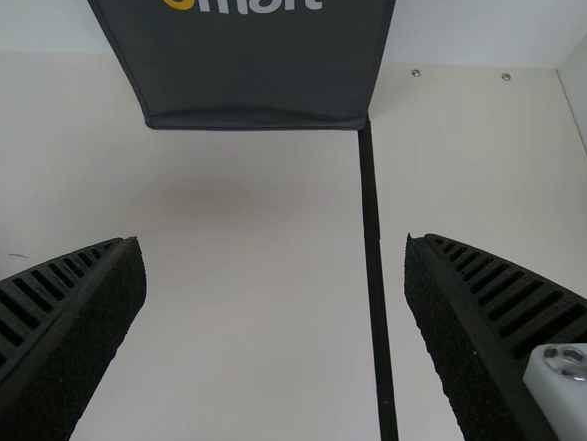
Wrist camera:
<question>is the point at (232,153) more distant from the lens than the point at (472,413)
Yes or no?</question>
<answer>yes</answer>
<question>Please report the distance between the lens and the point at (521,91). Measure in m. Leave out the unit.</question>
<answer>0.576</answer>
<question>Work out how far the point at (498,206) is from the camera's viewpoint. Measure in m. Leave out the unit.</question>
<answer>0.492</answer>
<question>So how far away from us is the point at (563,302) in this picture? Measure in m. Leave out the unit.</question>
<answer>0.077</answer>
